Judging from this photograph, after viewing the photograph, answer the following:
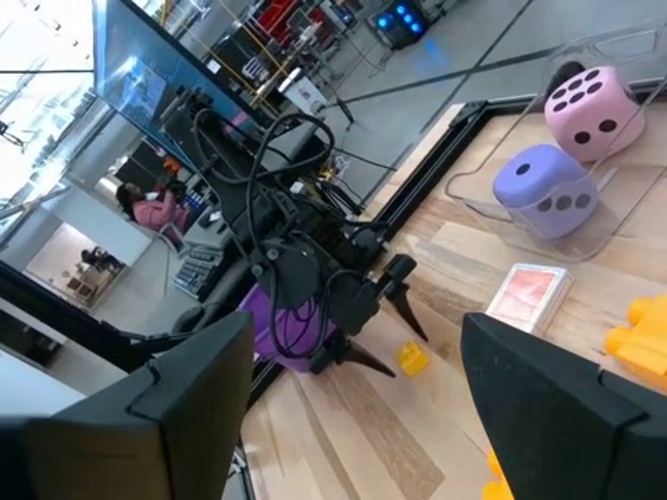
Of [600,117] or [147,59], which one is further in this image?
[147,59]

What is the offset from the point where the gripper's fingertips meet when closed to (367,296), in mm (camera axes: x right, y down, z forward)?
(29, 31, 380)

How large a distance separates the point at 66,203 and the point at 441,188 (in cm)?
533.1

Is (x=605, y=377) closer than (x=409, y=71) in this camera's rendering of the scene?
Yes

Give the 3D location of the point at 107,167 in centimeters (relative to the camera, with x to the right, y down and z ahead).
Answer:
(-258.0, -94.3, 506.7)

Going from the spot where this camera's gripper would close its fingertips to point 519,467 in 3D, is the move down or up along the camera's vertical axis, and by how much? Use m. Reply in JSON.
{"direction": "down", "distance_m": 0.021}

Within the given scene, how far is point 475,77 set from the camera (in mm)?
3193

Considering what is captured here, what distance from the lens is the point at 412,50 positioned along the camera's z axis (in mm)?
4865

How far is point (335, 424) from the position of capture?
1.995 feet

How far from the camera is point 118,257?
5323 mm

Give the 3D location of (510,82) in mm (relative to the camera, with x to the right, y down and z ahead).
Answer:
(1065, -1008, 2760)

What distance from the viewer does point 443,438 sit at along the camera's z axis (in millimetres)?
472

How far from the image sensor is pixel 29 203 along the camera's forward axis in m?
4.835

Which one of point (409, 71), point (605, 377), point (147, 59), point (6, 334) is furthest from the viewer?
point (6, 334)

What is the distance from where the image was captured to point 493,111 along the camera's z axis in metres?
0.821

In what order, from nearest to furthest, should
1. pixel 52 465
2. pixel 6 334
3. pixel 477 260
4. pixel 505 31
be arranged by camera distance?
pixel 52 465 → pixel 477 260 → pixel 505 31 → pixel 6 334

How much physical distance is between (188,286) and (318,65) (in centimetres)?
483.4

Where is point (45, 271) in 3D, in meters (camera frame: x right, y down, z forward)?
(-3.348, 0.251, 5.111)

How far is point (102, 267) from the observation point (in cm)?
531.0

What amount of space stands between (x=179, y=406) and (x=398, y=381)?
1.780 feet

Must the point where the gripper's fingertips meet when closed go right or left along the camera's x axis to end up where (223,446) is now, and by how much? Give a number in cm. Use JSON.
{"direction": "left", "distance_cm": 2.7}

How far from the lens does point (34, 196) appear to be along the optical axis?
483.1cm

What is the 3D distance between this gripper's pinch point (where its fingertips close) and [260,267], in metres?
0.372

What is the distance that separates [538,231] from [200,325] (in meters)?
0.814

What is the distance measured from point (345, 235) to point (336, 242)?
5.2cm

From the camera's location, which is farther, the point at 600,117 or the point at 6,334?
the point at 6,334

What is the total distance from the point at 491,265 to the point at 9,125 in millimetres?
5577
